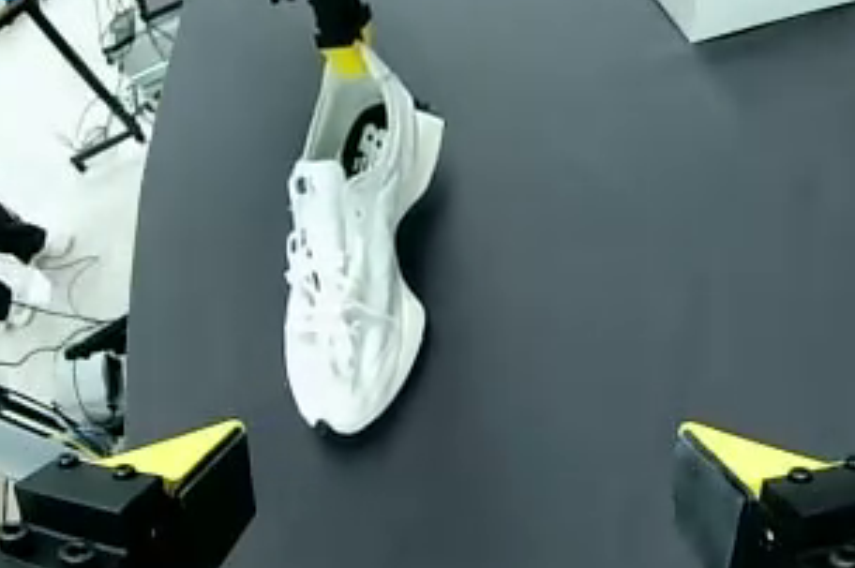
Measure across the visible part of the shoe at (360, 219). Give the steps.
Real span ≈ 28.6 cm
Edges: (340, 434), (376, 53)
Apparent span = sqrt((376 - 340)^2 + (434 - 53)^2) = 383 px
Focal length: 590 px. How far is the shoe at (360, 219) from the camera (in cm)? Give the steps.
Depth = focal length * real span / apparent span = 590 * 28.6 / 383 = 44.1 cm
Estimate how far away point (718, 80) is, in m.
0.560
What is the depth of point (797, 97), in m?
0.527
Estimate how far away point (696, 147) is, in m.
0.524
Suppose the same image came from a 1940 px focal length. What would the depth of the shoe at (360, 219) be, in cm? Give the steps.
Depth = focal length * real span / apparent span = 1940 * 28.6 / 383 = 144.9 cm
